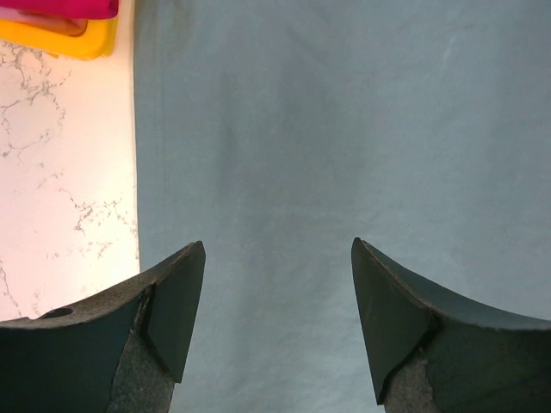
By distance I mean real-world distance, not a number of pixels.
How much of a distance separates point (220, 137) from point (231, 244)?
9.7 centimetres

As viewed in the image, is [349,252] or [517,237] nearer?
[349,252]

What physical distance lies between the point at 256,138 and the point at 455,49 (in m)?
0.208

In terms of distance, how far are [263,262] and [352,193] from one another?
0.108 metres

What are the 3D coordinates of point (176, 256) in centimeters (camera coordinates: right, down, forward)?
(-3.7, 1.8, 12.1)

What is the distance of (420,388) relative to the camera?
78mm

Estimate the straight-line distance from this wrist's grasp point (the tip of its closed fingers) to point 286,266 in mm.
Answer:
177

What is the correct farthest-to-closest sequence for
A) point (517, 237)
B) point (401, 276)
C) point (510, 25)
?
point (517, 237), point (510, 25), point (401, 276)

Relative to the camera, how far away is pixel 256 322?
1.070ft

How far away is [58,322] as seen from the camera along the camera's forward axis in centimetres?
6.4

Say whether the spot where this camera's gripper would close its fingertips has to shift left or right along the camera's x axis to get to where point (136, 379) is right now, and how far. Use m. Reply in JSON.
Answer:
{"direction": "left", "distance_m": 0.033}

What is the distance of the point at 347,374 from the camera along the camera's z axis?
350 millimetres

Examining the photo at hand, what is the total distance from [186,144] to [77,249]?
0.132 metres

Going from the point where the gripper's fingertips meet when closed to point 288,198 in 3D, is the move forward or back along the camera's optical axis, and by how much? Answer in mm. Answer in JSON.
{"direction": "forward", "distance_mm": 164}

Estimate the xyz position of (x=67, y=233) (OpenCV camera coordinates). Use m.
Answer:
(-0.183, 0.022, 0.288)

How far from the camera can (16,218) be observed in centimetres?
28.0

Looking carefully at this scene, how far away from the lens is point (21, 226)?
0.923ft

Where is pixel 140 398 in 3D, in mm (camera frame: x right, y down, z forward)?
(-35, 48, 83)

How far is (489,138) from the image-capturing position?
33.5 cm

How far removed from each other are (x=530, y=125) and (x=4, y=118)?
48.3 centimetres

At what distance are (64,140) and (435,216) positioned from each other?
0.347 meters

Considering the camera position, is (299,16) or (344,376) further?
(344,376)

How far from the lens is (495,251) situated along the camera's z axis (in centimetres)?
35.5

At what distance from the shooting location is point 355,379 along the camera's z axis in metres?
0.352

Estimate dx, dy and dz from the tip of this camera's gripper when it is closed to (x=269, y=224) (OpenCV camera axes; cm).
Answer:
(-0.8, -0.3, 16.5)

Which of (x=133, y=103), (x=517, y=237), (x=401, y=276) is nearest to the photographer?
(x=401, y=276)

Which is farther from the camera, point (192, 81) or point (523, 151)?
point (523, 151)
